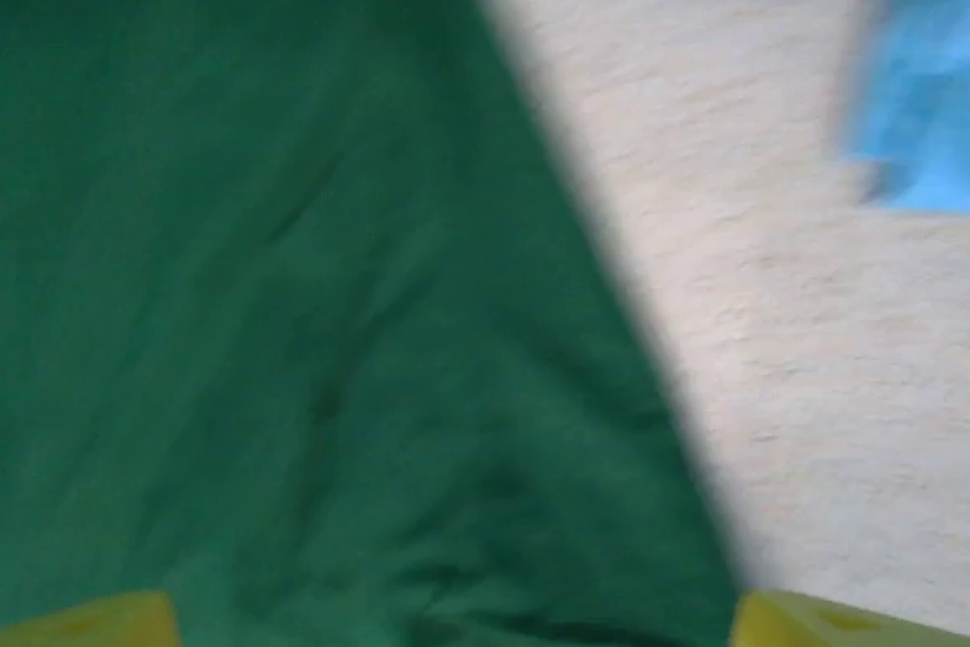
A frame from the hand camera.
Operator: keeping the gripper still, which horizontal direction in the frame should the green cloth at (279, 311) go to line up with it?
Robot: Right
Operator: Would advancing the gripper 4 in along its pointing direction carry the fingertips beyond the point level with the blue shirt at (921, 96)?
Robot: No
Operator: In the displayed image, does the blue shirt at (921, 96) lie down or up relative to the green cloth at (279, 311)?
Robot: Up
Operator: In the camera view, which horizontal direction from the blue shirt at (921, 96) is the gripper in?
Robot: Left
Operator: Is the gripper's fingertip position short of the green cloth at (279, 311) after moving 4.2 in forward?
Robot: Yes
